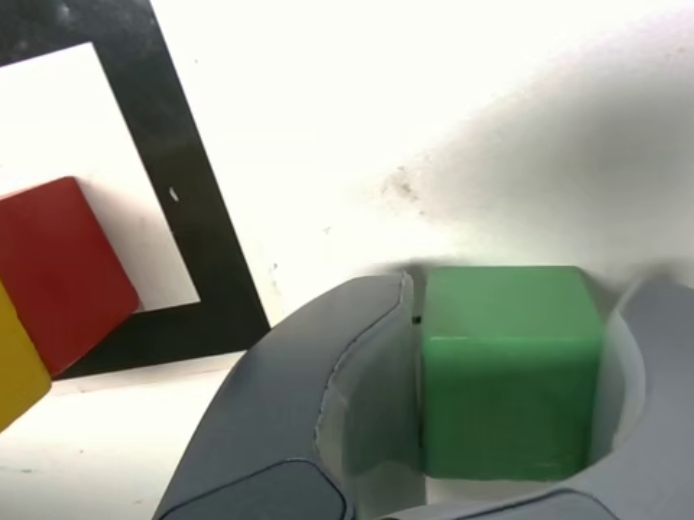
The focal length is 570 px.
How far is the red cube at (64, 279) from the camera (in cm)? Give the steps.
Physical size: about 4.1 cm
Edge pixels: (12, 193), (100, 339)
Size in pixels = sqrt((100 - 12)^2 + (339 - 193)^2) = 170 px
Distance from the camera = focal length * physical size / size in pixels = 570 * 4.1 / 170 = 13.7 cm
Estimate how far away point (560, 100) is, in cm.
13.1
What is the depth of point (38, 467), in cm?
20.5
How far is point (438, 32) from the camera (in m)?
0.13
